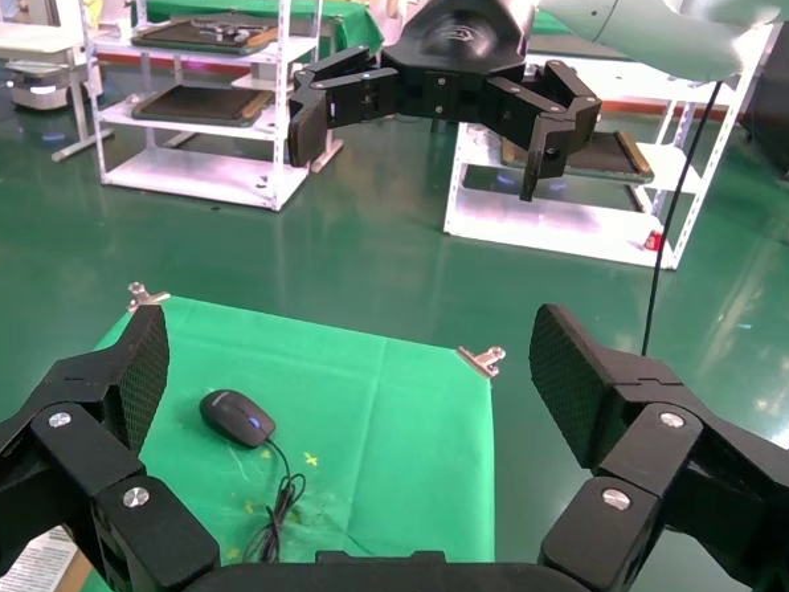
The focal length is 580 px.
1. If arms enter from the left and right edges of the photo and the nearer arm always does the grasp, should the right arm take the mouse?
no
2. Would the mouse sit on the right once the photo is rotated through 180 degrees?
yes
